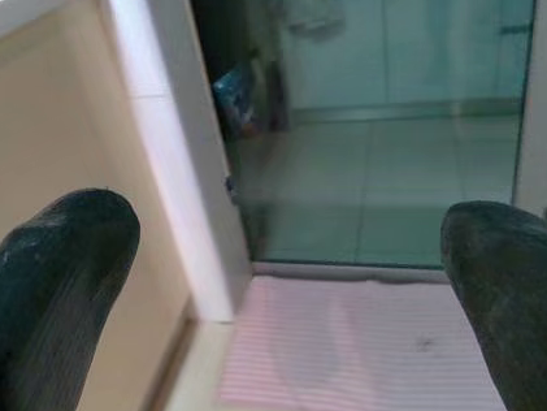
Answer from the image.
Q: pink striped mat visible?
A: Yes.
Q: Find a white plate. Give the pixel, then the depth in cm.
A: The camera can't see the white plate from here.
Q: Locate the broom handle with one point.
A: I can't see the broom handle here.
